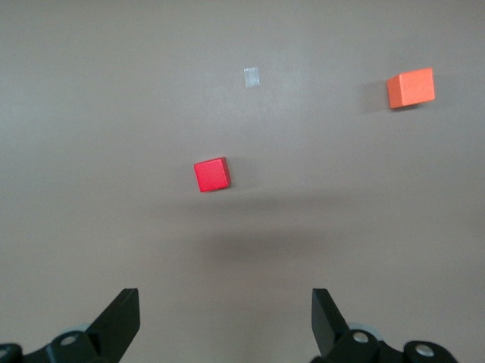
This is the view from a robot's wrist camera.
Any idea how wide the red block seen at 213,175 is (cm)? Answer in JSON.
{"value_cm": 5}
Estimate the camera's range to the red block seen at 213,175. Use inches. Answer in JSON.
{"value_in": 19}
